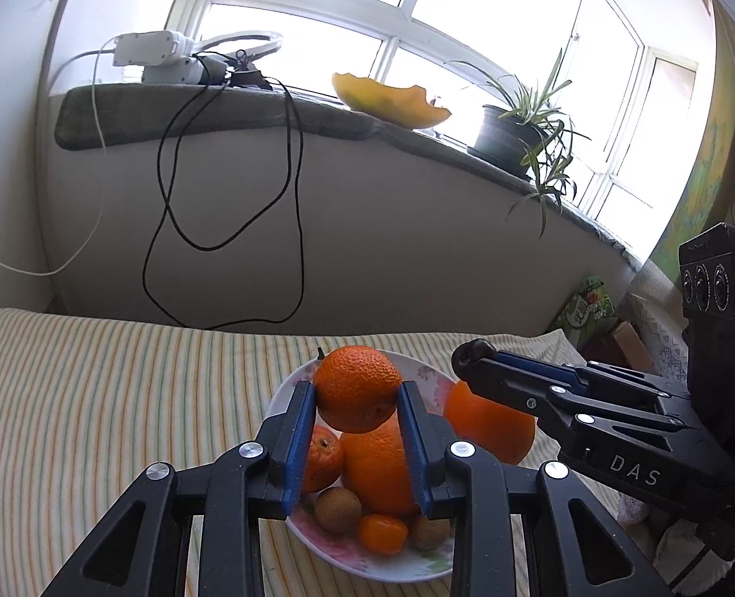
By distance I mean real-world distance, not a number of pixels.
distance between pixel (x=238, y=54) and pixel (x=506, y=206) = 21.0 inches
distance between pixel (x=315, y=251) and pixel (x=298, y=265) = 1.3 inches
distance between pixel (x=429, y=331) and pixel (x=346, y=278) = 9.5 inches
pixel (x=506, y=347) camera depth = 14.5 inches
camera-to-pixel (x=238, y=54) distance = 14.9 inches
